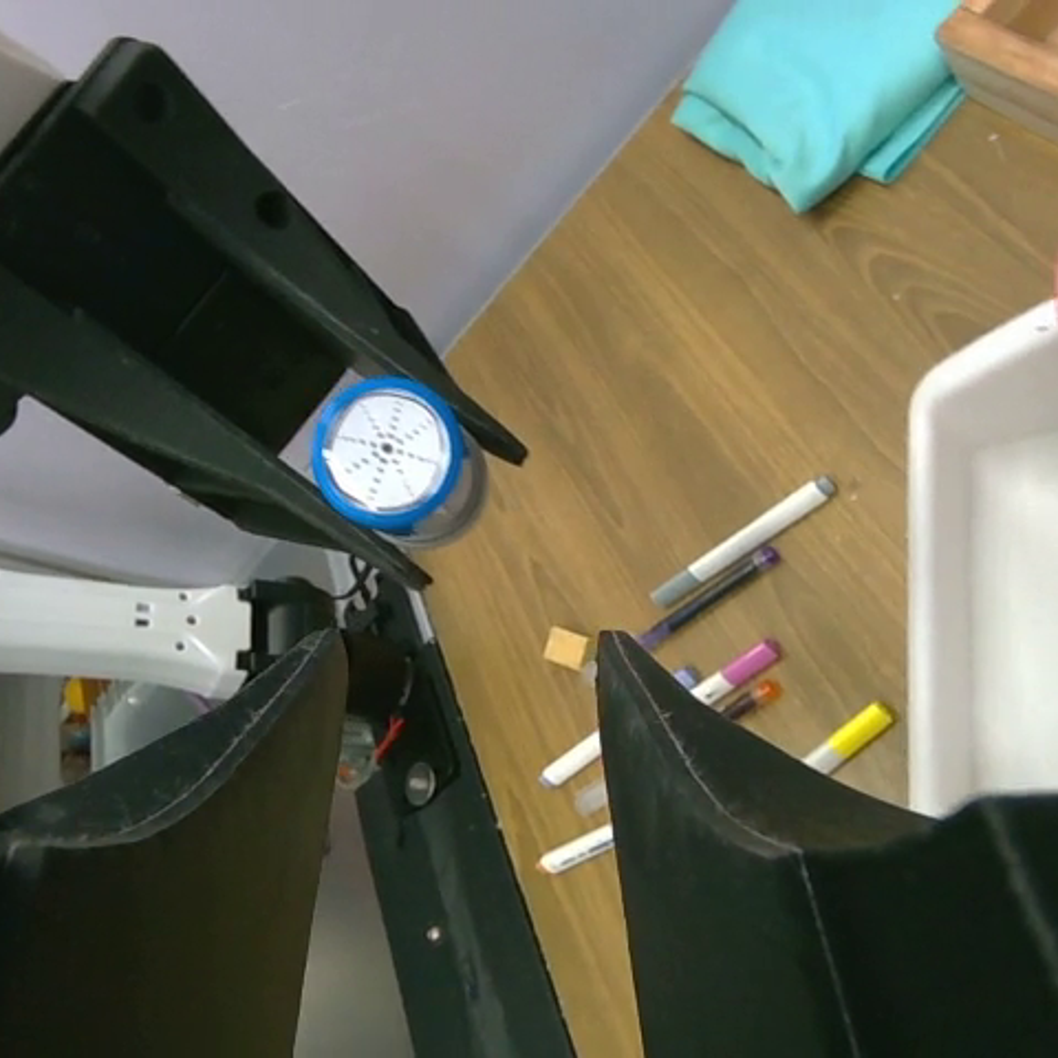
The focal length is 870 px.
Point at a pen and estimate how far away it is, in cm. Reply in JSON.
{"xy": [814, 494], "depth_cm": 46.0}
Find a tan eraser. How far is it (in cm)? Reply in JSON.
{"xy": [569, 649], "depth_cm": 54.8}
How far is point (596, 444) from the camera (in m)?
0.599
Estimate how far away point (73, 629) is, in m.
0.512
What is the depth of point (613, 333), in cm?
61.8
